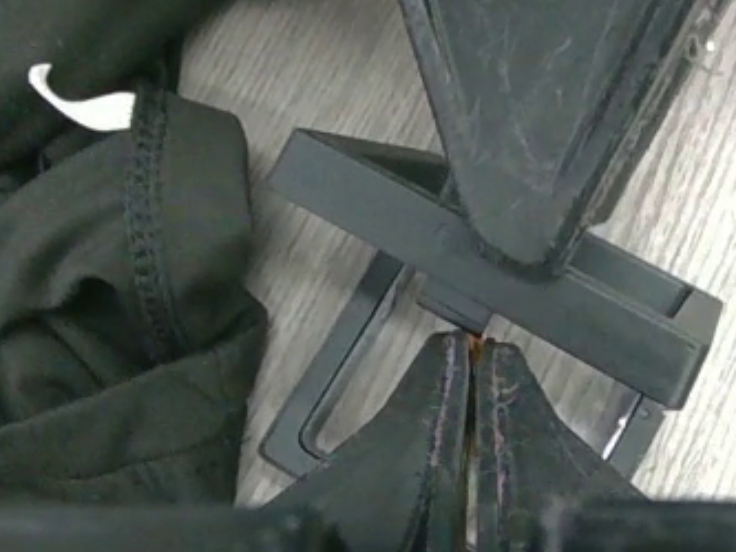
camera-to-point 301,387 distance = 21 centimetres
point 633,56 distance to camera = 10 centimetres
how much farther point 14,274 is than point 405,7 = 8 centimetres
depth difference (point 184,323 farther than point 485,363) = 6 centimetres
